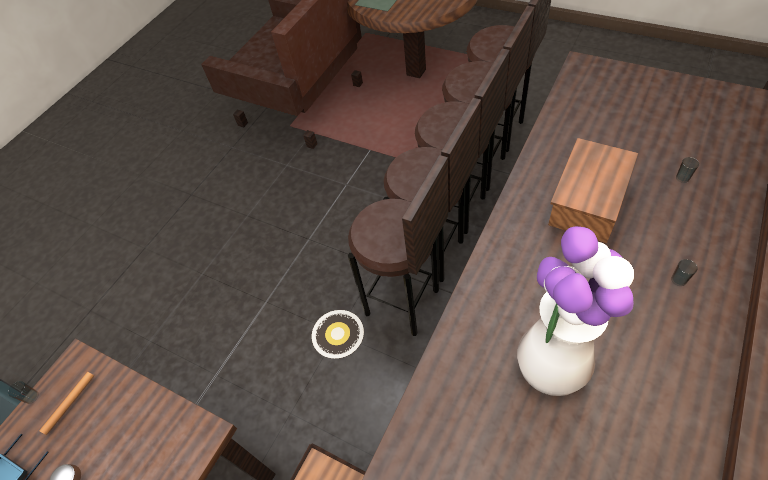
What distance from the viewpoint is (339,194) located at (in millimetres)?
3643

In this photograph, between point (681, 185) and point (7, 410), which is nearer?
point (681, 185)

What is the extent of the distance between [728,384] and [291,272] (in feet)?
7.718

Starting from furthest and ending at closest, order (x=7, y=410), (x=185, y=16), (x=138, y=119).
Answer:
1. (x=185, y=16)
2. (x=138, y=119)
3. (x=7, y=410)

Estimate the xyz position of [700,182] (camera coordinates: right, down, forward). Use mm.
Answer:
(1243, -226, 2095)

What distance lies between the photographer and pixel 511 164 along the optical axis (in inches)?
143.18

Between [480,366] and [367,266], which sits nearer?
[480,366]

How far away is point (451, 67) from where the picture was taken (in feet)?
14.035

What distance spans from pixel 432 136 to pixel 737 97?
1.392 metres

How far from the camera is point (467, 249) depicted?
3279 millimetres

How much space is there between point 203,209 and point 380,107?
1.518 meters

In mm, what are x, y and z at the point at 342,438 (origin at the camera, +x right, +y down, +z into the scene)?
(-210, 1006, 2704)

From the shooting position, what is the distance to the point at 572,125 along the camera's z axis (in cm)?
234.3

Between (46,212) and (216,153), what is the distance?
1.264 metres

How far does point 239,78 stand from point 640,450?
10.226 ft

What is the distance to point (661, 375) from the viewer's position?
168.2cm

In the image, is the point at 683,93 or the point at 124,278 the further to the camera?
the point at 124,278

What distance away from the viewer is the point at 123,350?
312.4 cm

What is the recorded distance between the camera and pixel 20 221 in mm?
3808

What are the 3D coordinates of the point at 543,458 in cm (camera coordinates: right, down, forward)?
(47.2, 64.7, 157.9)

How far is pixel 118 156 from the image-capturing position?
4.096 m

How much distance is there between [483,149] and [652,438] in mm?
1604

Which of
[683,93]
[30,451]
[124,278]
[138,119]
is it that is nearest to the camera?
[30,451]
